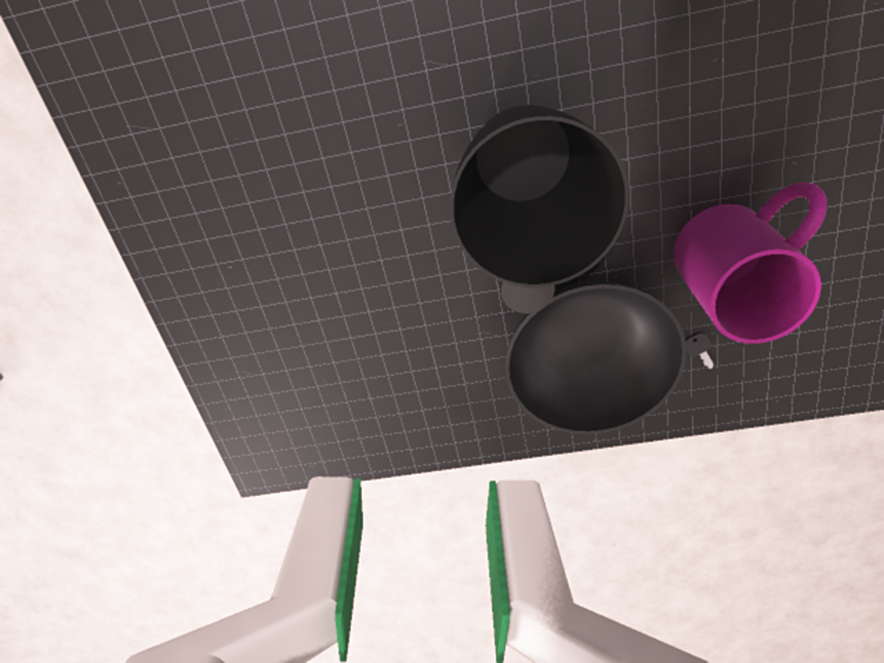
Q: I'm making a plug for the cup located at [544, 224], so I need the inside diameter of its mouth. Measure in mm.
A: Approximately 96 mm
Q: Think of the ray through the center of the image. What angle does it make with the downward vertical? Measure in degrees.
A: Approximately 31°
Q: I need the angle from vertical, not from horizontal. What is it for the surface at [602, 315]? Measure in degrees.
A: Approximately 89°
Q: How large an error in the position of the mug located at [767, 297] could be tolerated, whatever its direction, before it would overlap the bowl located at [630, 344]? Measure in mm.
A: Approximately 19 mm
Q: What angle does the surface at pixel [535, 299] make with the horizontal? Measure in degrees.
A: Approximately 0°
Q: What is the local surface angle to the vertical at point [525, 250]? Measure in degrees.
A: Approximately 8°
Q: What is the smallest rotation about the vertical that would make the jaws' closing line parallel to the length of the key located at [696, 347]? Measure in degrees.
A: Approximately 54°
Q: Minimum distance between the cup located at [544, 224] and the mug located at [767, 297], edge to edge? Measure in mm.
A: Approximately 87 mm
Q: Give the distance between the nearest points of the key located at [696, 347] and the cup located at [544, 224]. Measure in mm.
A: Approximately 171 mm
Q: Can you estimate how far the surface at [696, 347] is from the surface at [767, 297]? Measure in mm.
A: Approximately 81 mm
